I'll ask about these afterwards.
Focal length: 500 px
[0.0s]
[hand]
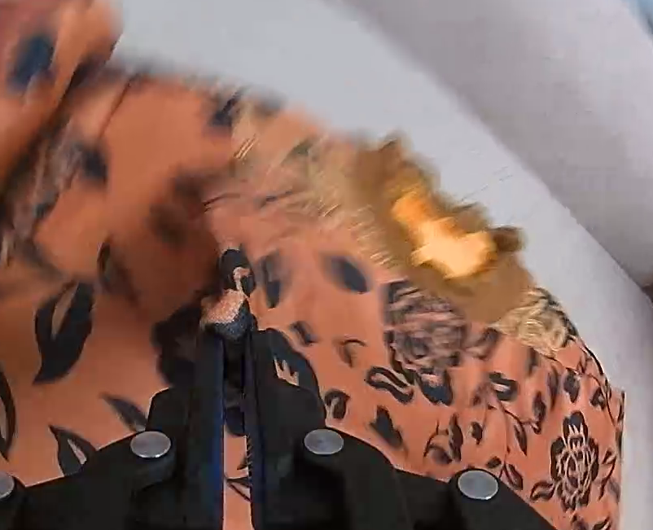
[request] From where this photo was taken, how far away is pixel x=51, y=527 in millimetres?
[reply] 57 mm
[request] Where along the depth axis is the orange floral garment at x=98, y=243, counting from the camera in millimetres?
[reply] 161 mm
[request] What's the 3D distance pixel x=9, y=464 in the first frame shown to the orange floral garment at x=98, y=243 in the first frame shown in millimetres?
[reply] 82 mm
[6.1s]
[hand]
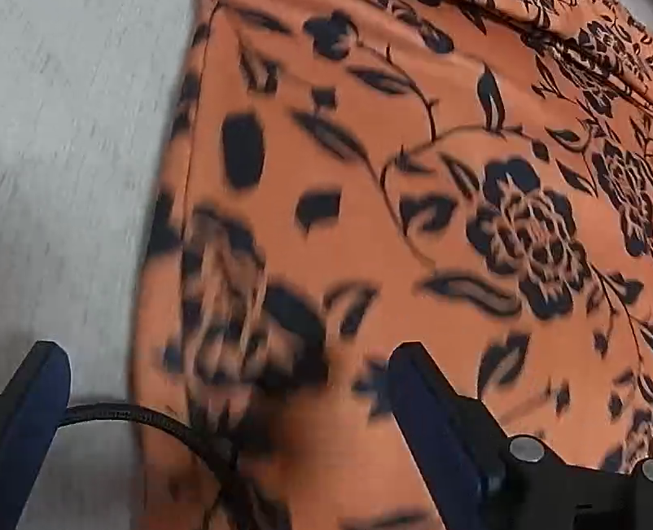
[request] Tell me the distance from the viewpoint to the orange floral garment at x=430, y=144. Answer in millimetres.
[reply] 186 mm
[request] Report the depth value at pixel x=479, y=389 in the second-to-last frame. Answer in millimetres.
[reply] 264 mm
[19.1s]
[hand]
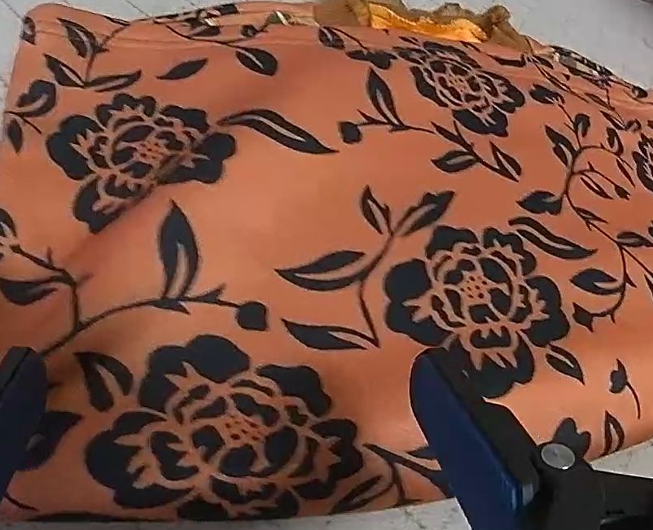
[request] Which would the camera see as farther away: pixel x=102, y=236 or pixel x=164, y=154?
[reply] Pixel x=164, y=154
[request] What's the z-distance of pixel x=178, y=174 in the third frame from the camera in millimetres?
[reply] 174 mm
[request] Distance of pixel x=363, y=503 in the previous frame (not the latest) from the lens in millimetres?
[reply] 126 mm
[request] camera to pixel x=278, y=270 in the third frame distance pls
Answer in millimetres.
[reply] 172 mm
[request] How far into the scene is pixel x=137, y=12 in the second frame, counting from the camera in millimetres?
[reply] 165 mm
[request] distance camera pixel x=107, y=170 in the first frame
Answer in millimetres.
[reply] 172 mm
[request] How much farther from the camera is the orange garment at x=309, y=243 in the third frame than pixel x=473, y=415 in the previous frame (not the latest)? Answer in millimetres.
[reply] 90 mm
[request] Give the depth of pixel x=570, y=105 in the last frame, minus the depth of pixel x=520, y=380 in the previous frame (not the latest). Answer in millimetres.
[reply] 109 mm
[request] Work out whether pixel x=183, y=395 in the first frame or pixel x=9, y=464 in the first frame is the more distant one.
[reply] Pixel x=9, y=464 in the first frame
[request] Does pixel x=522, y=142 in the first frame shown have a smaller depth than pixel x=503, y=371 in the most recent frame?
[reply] No
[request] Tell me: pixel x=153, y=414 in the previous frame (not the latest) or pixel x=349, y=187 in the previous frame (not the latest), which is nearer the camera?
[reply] Pixel x=153, y=414 in the previous frame (not the latest)
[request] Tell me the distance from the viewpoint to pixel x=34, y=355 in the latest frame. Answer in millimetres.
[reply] 95 mm
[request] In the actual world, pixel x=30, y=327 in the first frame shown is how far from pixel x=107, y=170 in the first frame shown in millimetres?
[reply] 68 mm
